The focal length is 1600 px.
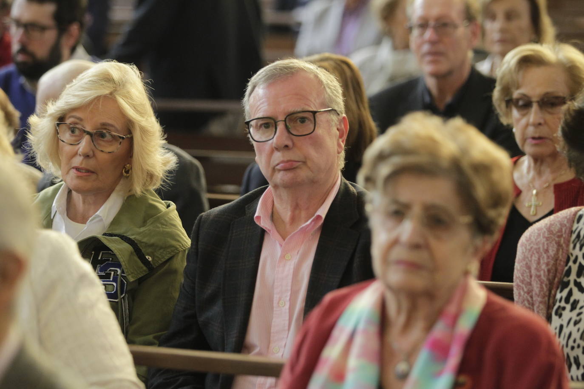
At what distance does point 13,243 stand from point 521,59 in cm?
353

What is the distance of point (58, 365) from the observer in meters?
3.21

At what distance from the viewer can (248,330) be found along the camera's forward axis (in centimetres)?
428

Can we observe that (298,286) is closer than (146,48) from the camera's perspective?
Yes

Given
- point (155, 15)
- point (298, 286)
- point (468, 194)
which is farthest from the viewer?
point (155, 15)

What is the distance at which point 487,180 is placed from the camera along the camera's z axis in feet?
9.31

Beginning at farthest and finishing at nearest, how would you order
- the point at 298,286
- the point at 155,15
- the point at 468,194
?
the point at 155,15
the point at 298,286
the point at 468,194

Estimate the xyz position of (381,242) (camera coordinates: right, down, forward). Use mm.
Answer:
(163, 88, 2932)

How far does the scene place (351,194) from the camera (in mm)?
4559

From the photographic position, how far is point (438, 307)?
2.96m

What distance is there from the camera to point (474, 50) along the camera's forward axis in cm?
929

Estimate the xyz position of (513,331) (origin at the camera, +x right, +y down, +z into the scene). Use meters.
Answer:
(0.39, 0.24, 2.80)

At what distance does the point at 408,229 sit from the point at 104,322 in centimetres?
80

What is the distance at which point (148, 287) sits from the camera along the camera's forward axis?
4676 millimetres

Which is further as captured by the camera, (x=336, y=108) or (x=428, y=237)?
(x=336, y=108)

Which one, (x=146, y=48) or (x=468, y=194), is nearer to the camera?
(x=468, y=194)

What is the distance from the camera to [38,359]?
2486mm

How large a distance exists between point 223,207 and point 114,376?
1.45 metres

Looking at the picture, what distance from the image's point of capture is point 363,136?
19.5ft

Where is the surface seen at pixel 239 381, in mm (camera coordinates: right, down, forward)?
(-139, 493, 4215)

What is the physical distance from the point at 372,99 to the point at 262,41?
180 inches

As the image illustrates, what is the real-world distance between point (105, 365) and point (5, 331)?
900 millimetres

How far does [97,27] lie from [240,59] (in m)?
3.26
